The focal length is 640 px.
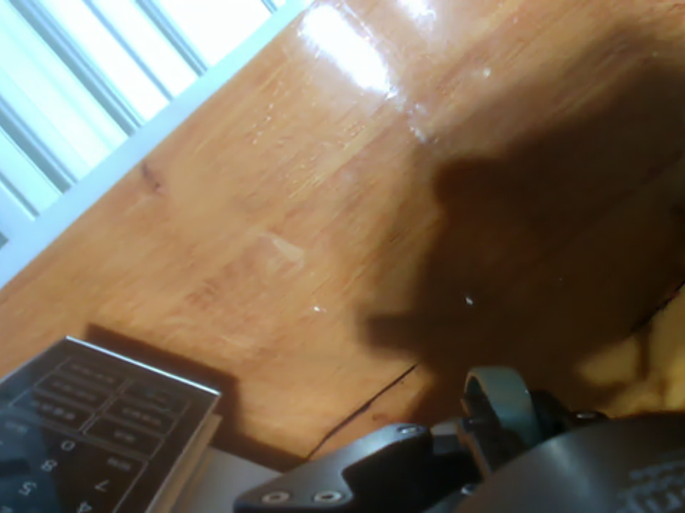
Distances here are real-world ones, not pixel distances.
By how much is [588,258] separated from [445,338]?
0.082 meters

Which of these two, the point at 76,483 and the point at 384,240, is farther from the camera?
the point at 384,240

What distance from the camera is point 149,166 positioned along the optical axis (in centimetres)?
32.1

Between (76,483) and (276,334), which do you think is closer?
(76,483)

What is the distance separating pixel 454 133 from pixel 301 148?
0.241ft

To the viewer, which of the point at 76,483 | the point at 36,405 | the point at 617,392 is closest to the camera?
the point at 76,483

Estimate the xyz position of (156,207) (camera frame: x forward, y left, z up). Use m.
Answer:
(0.325, 0.090, 0.024)

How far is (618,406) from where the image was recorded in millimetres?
331

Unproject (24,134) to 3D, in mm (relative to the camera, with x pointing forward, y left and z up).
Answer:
(323, 150, 58)

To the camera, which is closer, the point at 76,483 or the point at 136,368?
the point at 76,483

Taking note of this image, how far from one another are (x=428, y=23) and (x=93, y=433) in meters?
0.223

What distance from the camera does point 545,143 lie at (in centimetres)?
30.2

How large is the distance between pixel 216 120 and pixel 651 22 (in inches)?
8.13

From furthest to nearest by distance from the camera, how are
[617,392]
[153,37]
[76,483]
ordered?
[617,392] > [153,37] > [76,483]

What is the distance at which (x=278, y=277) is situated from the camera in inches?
12.94

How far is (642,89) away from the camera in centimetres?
29.3

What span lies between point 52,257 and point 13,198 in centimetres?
3.3

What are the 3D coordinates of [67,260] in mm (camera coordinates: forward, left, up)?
(335, 136, -2)

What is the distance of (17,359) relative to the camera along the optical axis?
1.151ft

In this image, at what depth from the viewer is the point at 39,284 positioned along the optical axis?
34.0 cm

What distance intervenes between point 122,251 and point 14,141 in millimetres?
70

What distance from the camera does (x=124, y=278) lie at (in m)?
0.335

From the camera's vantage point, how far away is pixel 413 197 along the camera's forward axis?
1.029 feet
